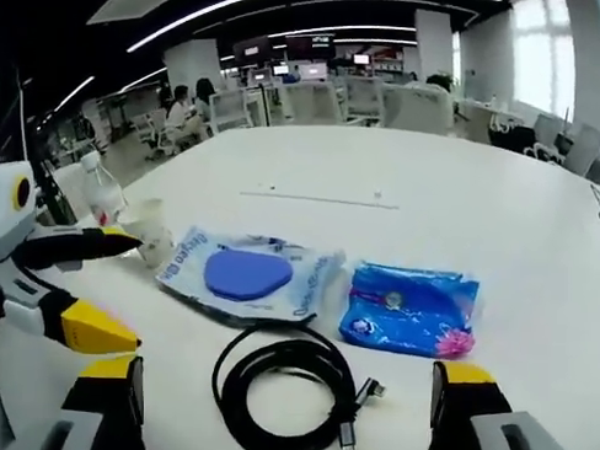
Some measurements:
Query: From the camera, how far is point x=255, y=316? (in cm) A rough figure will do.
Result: 23 centimeters
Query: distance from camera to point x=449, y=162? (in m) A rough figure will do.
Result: 0.58 meters
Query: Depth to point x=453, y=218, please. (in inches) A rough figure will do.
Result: 15 inches
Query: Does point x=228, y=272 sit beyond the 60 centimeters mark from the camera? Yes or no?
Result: no
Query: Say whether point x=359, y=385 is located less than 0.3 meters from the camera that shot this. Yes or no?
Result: yes
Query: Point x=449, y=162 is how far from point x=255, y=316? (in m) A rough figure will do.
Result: 0.61 meters
